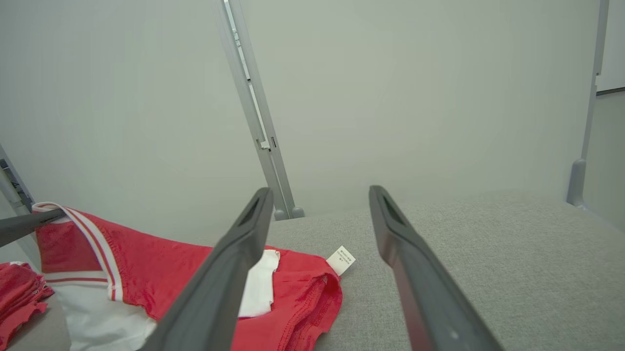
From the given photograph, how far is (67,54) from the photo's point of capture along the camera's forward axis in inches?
28.69

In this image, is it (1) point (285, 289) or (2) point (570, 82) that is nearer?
(1) point (285, 289)

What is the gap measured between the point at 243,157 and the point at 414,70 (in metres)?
0.596

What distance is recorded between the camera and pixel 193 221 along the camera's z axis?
0.916 metres

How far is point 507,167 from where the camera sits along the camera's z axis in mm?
760

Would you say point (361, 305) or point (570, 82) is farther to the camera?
point (570, 82)

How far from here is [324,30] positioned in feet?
2.198

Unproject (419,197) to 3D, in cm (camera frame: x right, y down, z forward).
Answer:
(36.1, 7.6, 81.3)

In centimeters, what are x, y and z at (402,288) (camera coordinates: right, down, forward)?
(2.8, 3.5, 7.3)

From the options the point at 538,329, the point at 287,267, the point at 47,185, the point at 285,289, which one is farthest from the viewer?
the point at 47,185

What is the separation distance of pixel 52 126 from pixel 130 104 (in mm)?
328

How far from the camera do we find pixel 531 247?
303 mm

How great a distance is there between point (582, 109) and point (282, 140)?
923mm

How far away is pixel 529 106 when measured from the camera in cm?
69.5

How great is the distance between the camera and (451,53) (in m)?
0.666

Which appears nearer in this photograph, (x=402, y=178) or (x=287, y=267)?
(x=287, y=267)

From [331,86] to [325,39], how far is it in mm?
128

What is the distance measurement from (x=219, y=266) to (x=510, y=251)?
37.5 centimetres

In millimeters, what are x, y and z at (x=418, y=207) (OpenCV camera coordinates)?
(203, 63, 461)

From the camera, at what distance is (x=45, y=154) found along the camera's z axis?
84.7 cm

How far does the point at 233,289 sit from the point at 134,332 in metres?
0.329

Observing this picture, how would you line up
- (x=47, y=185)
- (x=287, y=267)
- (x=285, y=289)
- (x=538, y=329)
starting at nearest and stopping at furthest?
(x=538, y=329) < (x=285, y=289) < (x=287, y=267) < (x=47, y=185)

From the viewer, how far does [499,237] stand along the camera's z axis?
334mm
